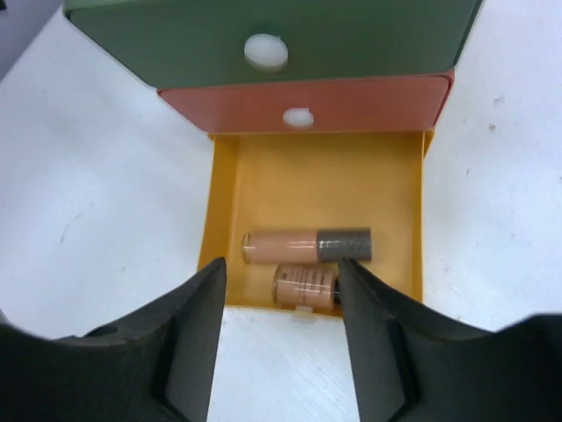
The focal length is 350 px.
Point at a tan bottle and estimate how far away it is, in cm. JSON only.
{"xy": [281, 247], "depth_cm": 31.2}
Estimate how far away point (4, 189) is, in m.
0.449
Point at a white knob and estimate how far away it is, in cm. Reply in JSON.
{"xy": [265, 52], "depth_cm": 16.0}
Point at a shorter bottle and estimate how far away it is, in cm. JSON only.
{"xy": [303, 285], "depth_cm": 29.2}
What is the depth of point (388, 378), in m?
0.080
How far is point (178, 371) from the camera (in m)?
0.082
